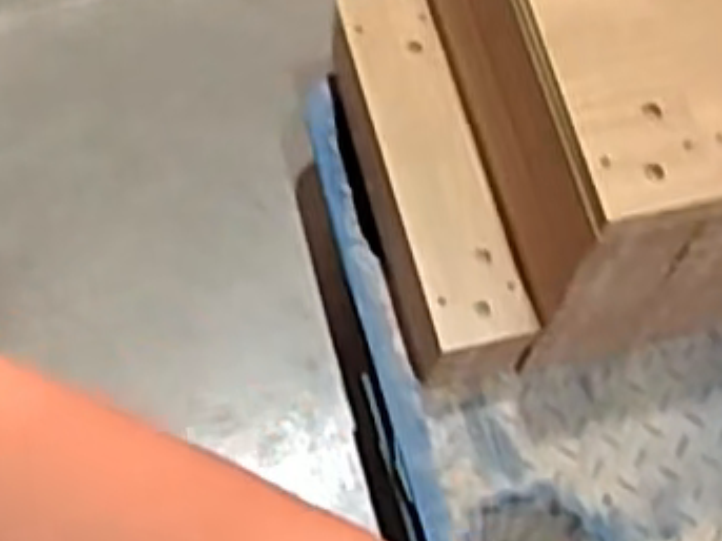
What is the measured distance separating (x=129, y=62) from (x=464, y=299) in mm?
587

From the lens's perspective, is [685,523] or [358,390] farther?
[358,390]

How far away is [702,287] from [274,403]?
51.0 cm

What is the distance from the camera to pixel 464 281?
1097 mm

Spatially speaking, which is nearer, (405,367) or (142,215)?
(405,367)

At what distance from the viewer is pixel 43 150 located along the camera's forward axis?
4.652 feet

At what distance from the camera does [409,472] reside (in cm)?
117.4

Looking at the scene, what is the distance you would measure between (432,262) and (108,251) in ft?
1.463

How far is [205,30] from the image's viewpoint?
148.8cm

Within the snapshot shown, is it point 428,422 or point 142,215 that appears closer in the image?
point 428,422

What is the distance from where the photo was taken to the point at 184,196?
141.6 centimetres

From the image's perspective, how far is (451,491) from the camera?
3.842 ft

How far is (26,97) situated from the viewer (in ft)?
4.725

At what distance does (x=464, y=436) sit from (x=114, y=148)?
0.536 m

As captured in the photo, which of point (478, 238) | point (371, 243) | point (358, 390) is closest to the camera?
point (478, 238)

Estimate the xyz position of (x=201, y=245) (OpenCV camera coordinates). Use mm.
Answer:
(-181, -29, 1407)

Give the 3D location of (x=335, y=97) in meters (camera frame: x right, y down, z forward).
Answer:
(-0.026, -0.180, 1.283)

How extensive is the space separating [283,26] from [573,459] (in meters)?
0.629

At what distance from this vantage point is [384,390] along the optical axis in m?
1.203

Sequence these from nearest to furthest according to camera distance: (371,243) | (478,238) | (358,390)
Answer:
(478,238) < (371,243) < (358,390)

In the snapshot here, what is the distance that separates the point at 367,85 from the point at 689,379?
42.2cm

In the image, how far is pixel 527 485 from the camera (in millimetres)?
1173

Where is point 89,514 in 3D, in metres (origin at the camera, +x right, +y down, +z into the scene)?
(-0.070, 0.063, 0.326)
